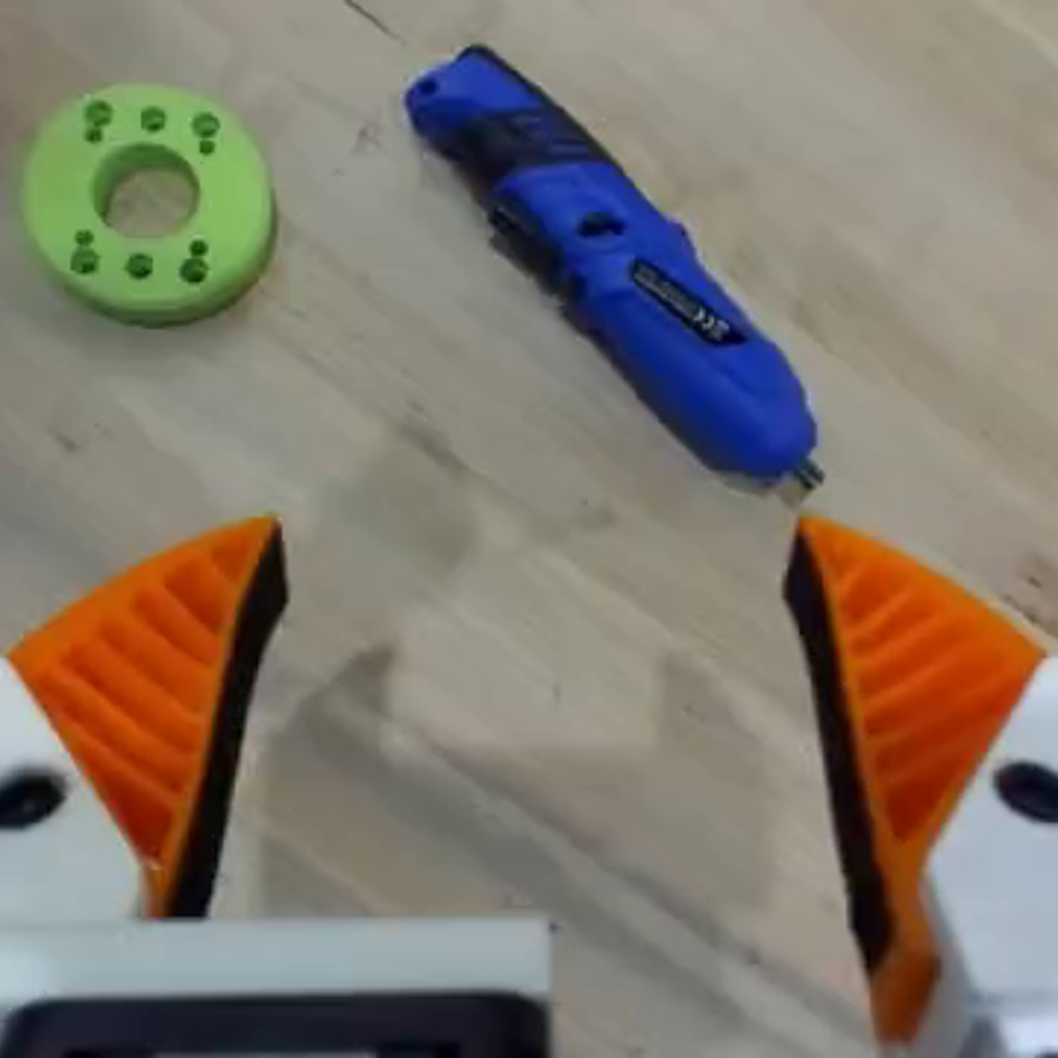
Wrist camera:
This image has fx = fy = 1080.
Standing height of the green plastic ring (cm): 2.0
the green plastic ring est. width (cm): 8.7
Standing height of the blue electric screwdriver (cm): 4.3
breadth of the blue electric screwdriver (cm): 5.2
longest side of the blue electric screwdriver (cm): 21.7
